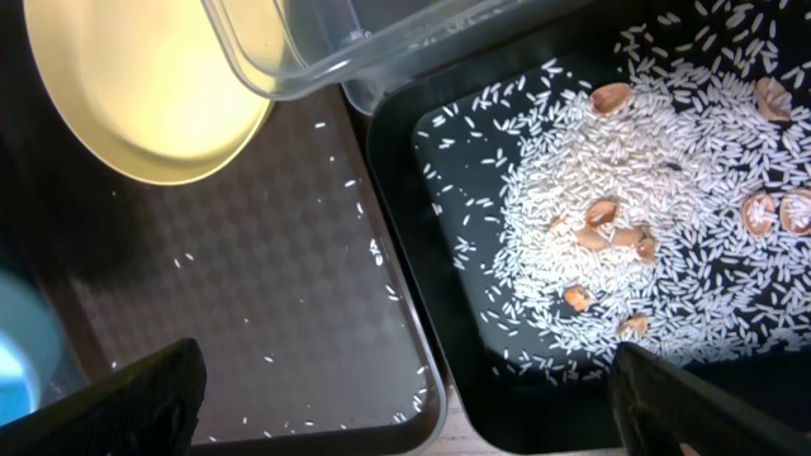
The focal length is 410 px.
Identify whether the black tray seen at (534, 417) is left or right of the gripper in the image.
Right
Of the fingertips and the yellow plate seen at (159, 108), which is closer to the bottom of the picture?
The fingertips
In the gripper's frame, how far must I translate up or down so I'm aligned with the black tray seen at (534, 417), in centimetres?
Down: 11cm
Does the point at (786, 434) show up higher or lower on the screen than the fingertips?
Lower
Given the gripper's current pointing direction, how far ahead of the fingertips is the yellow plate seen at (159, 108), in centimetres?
20cm
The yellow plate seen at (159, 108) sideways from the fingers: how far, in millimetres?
Left: 157mm
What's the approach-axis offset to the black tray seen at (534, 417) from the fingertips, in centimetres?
9cm
